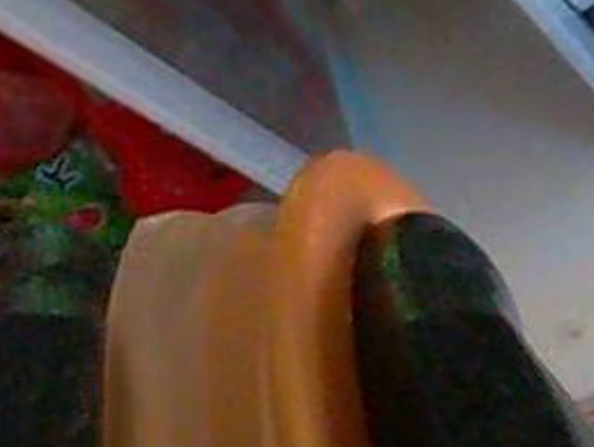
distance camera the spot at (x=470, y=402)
~2.6 in.
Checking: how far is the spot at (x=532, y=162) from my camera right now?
~21.2 in.
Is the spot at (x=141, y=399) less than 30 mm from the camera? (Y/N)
N.
